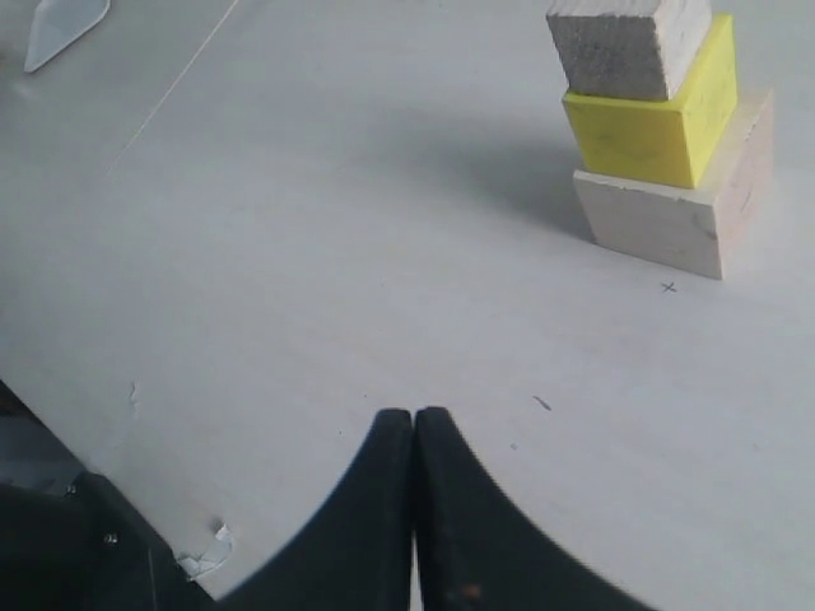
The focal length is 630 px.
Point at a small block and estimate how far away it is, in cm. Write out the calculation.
Location: (629, 50)
Edges: (558, 50), (697, 50)
Size in the image = 697 - 558 = 139 px
Actual size: about 6.3 cm
Distance from the camera = focal length * actual size / size in the image = 630 * 6.3 / 139 = 28.6 cm
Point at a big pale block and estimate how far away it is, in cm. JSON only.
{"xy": [685, 229], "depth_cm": 35.3}
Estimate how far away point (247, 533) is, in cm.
45.0
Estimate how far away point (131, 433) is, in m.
0.55
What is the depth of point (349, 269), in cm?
52.9
